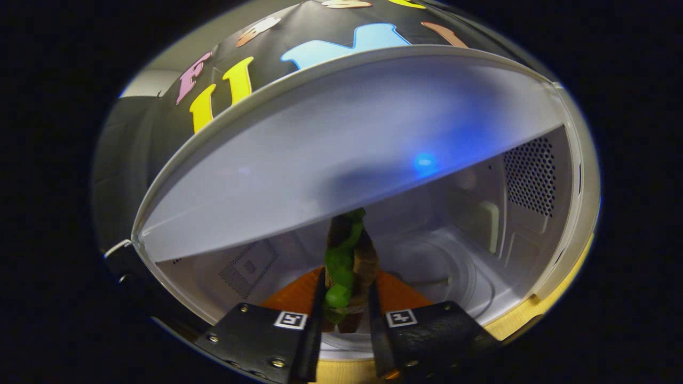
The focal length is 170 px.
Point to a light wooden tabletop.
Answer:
(520, 317)

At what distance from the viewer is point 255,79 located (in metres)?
0.315

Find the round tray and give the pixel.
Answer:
[453,266]

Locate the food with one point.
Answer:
(347,266)

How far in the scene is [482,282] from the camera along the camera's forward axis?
12.4cm

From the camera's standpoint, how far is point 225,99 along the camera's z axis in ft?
1.103

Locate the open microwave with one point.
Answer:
(480, 160)
